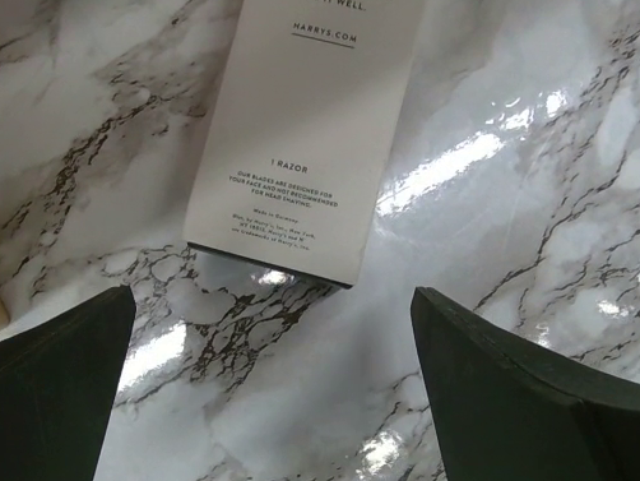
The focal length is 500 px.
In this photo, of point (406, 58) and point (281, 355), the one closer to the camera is point (406, 58).
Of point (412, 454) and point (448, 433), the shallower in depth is point (448, 433).
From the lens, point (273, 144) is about 15 centimeters away.
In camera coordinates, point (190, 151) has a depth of 19 centimeters.
